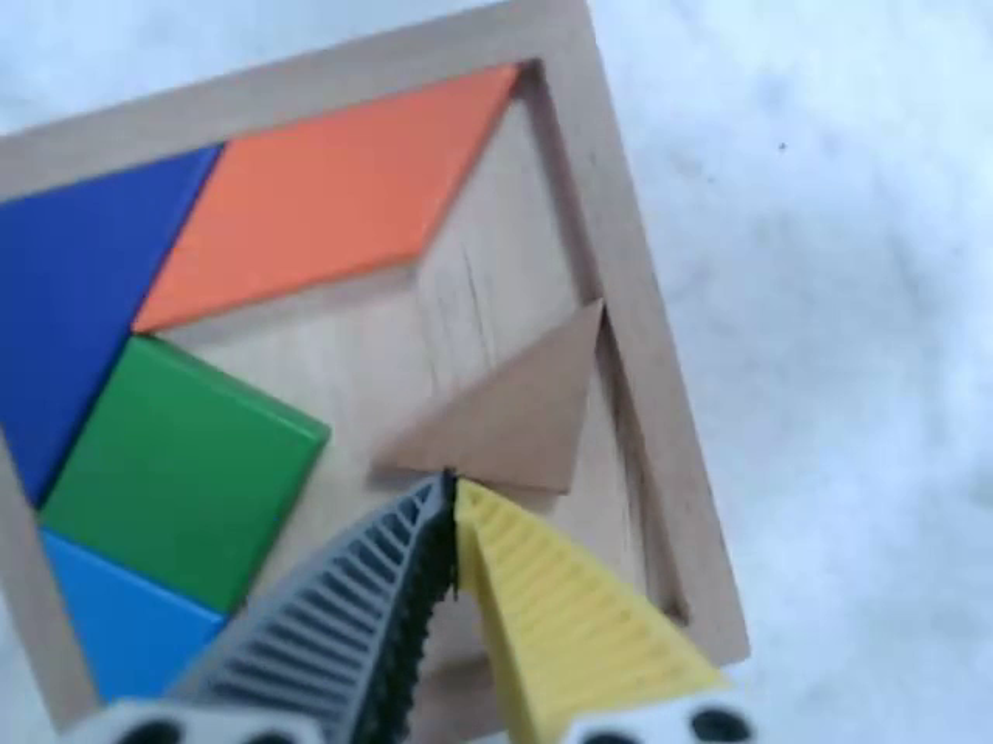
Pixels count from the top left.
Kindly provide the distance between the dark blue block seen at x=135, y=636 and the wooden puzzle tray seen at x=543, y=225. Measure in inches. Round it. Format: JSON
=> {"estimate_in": 4}
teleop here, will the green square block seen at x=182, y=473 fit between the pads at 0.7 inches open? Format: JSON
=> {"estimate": false}
